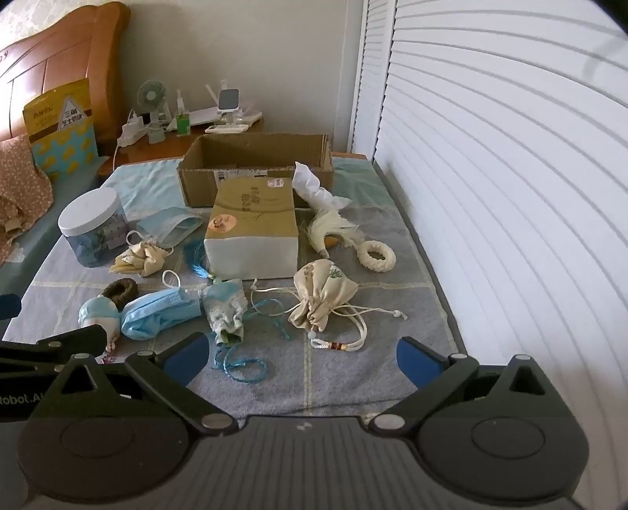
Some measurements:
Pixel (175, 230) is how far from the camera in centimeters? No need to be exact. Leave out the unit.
34
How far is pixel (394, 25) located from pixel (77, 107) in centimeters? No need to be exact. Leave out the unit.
93
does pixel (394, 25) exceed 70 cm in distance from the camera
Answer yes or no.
No.
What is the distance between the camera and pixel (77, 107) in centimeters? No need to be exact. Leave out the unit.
62
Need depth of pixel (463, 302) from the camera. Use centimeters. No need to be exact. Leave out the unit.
28
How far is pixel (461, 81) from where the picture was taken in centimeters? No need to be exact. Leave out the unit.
25
